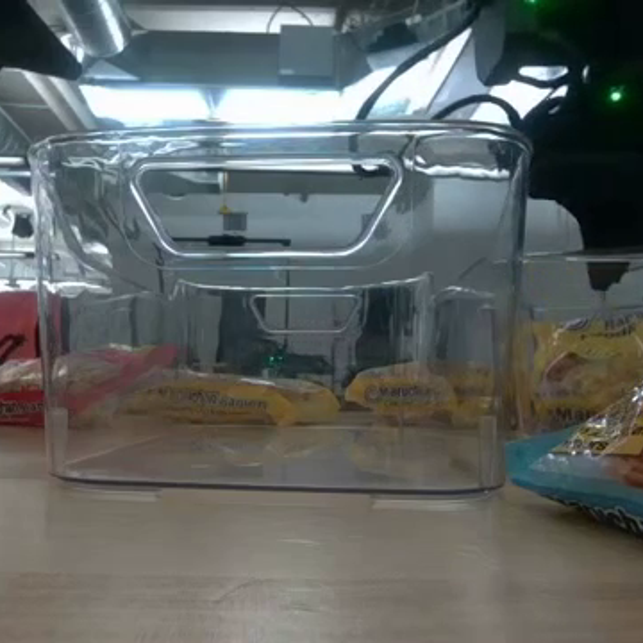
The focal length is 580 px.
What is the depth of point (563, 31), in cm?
36.4
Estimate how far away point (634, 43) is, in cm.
37.0
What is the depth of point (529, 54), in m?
0.375
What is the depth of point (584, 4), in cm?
35.8
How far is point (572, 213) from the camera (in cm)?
41.5
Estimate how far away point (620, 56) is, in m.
0.376
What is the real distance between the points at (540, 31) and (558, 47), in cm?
1.8
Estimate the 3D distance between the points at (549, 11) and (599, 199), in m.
0.121
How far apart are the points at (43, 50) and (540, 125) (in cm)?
36.5
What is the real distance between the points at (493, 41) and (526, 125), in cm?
6.8
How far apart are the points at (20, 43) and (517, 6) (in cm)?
33.8
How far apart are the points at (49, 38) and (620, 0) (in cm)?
39.0
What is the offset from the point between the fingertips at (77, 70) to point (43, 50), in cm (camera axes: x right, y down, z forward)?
-1.9, -0.7, -1.7
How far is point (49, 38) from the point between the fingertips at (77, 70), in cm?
2.8
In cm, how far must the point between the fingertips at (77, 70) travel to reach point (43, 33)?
3.3
